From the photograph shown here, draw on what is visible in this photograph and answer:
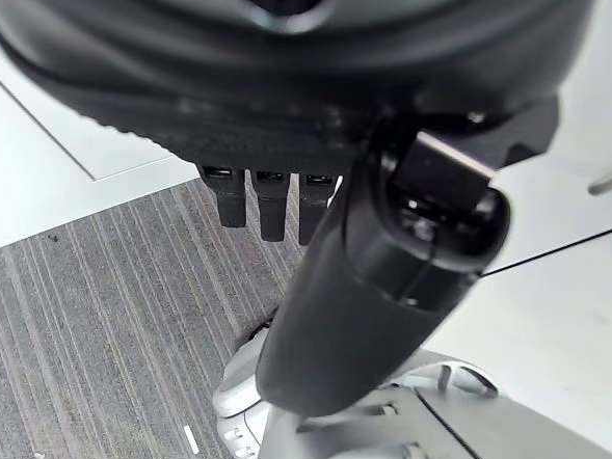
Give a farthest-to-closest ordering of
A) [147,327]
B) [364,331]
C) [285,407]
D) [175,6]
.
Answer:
[147,327] → [285,407] → [364,331] → [175,6]

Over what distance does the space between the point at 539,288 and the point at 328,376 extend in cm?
24.0

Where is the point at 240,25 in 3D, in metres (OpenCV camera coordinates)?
(-0.009, -0.029, 0.046)

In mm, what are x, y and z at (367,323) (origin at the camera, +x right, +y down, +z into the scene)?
(13, 20, 64)

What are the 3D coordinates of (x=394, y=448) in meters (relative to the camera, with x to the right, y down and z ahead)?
(0.026, 0.065, 0.089)

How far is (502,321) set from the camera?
30.0cm

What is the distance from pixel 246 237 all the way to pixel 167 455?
412 mm

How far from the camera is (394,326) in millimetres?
62

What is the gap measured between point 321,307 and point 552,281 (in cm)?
24.1

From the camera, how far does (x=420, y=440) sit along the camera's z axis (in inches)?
3.64

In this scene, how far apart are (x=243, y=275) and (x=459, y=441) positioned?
56.1 centimetres

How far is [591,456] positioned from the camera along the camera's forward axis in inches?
3.53

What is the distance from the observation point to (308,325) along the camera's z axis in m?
0.073

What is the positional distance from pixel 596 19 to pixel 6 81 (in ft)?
1.608

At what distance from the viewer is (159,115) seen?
6.0cm

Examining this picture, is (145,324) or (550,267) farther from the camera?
(145,324)

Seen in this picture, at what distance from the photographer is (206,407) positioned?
21.94 inches

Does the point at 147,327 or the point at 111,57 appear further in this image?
the point at 147,327

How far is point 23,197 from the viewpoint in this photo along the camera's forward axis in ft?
1.665

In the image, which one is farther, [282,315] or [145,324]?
[145,324]

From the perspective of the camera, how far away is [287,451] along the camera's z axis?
3.82 inches

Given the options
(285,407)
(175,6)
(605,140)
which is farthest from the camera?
(605,140)

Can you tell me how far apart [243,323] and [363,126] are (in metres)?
0.593
